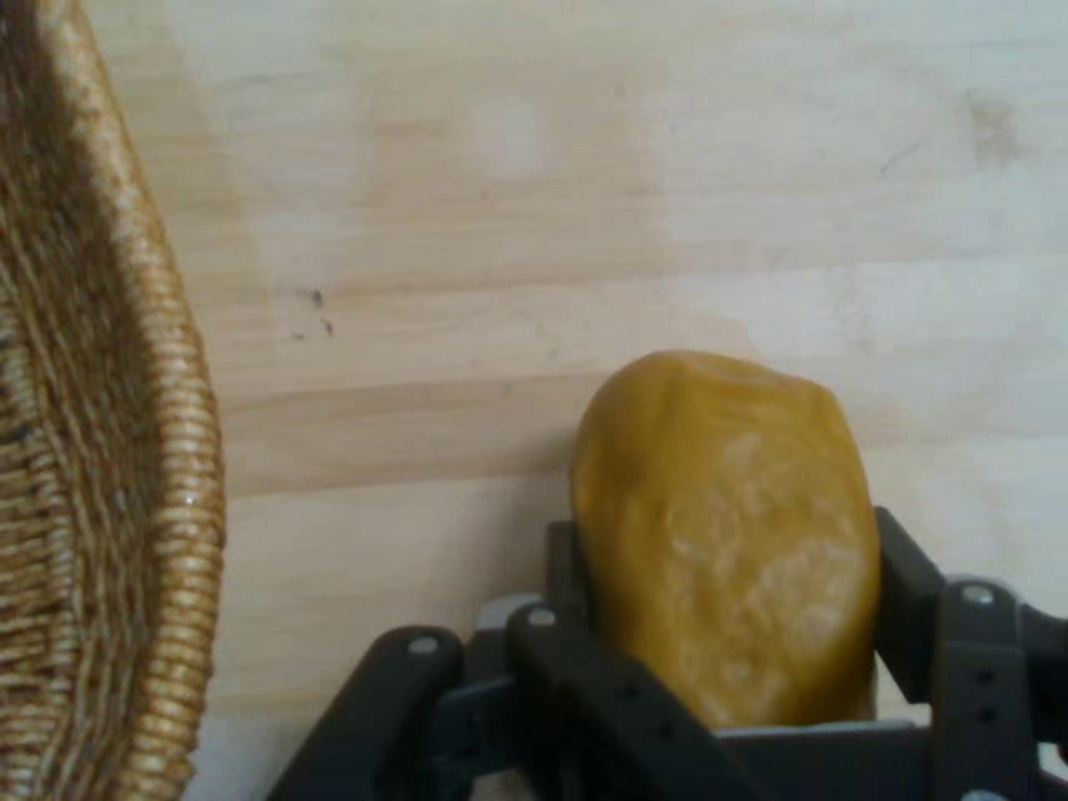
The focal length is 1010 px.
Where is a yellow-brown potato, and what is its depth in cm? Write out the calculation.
Pixel: (726, 526)
Edges: (583, 544), (876, 532)
Size in the image = sqrt((876 - 583)^2 + (544 - 532)^2) = 293 px
Real size ≈ 4.6 cm
Distance from the camera = focal length * real size / size in the image = 1010 * 4.6 / 293 = 15.9 cm
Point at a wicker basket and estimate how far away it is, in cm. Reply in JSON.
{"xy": [117, 503], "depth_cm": 21.5}
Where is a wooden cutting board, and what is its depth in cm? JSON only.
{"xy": [584, 219], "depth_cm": 25.8}
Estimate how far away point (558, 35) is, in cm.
27.5
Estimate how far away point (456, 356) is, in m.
0.245
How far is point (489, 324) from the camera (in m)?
0.248
